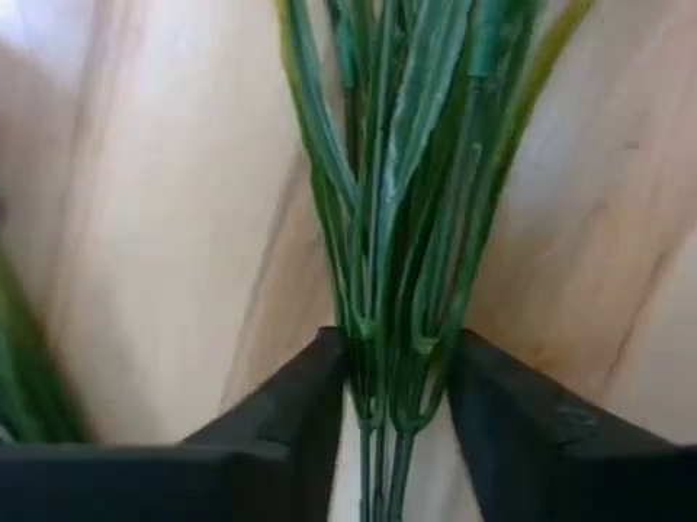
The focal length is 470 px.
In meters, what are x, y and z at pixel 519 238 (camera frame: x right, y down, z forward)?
(0.037, -0.005, 0.103)

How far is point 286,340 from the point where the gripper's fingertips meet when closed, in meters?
0.027

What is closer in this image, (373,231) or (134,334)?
(373,231)

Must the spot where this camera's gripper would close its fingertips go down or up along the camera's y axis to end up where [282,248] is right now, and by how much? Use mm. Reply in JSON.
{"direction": "up", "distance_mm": 23}

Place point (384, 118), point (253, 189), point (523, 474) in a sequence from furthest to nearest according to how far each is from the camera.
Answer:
1. point (253, 189)
2. point (384, 118)
3. point (523, 474)

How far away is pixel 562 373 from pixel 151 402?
0.336 ft

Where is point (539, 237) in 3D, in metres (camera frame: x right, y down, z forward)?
(0.042, -0.005, 0.102)

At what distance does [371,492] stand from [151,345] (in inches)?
2.58

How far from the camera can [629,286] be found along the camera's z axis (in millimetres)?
101

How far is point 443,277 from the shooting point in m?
0.094

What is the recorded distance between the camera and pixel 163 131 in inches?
4.42

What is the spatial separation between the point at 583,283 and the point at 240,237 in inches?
3.10

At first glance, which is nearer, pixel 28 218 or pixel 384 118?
pixel 384 118

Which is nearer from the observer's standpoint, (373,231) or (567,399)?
(567,399)

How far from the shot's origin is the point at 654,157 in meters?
0.096

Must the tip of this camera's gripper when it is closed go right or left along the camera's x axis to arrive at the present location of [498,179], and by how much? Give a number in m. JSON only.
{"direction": "right", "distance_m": 0.019}

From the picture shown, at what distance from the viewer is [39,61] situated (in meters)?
0.115

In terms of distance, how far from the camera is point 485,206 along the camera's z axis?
94 millimetres

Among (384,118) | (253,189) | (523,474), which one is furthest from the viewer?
(253,189)

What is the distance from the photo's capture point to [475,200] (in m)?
0.093

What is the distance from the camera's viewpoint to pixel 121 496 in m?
0.036

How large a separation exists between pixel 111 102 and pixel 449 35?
0.264ft

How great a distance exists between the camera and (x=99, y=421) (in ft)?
0.415

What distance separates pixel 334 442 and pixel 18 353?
0.088 m

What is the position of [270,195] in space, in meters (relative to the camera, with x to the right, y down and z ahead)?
(-0.018, -0.015, 0.110)

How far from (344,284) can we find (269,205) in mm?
29

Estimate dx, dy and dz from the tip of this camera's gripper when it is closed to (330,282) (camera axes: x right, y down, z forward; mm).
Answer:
(-15, -15, 1)
